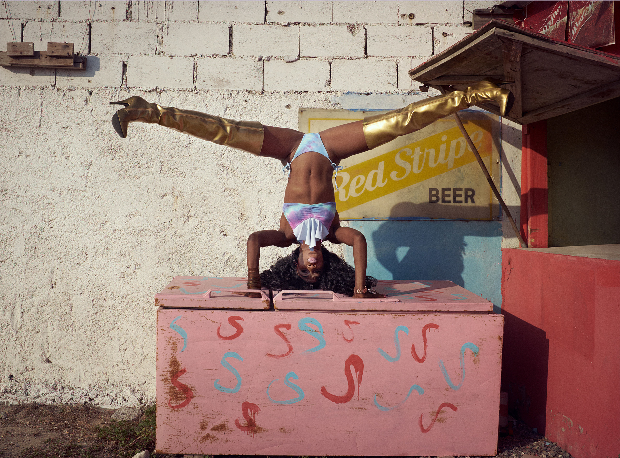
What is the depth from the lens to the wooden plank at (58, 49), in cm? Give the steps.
Edge pixels: (47, 49), (73, 50)
Actual span across the line of sight ≈ 22.7 cm
Span in the image = √((73 - 47)² + (50 - 49)²) = 26 px
Focal length ≈ 410 px
Depth = focal length · actual span / span in the image = 410 · 22.7 / 26 = 358.0 cm
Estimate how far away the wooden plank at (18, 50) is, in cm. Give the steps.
Edge pixels: (6, 49), (34, 49)
Actual span across the line of sight ≈ 23.3 cm
Span in the image = 34 - 6 = 28 px
Depth = focal length · actual span / span in the image = 410 · 23.3 / 28 = 341.2 cm
